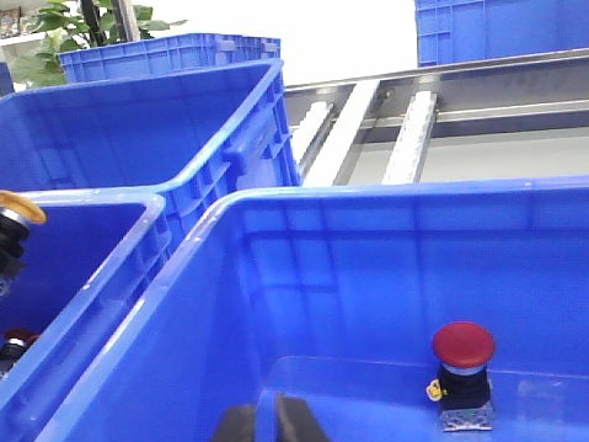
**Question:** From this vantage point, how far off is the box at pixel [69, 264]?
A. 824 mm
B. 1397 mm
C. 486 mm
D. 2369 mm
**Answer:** C

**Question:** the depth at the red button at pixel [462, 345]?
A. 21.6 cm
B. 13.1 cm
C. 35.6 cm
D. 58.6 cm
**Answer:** C

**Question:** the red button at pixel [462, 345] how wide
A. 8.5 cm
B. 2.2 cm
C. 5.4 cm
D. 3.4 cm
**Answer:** D

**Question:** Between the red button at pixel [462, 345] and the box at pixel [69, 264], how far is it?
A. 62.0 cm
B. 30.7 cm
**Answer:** B

